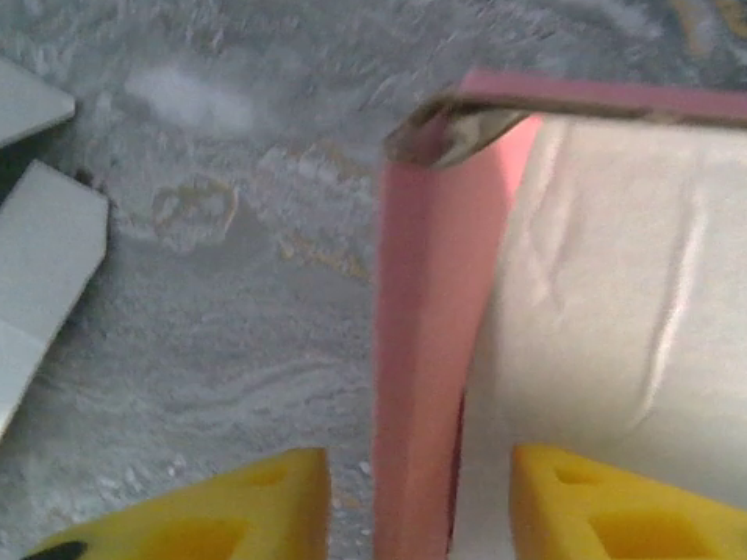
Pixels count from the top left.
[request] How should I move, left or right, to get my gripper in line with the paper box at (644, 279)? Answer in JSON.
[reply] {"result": "right"}
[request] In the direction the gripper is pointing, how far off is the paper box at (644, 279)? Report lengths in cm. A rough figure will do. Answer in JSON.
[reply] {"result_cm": 3}
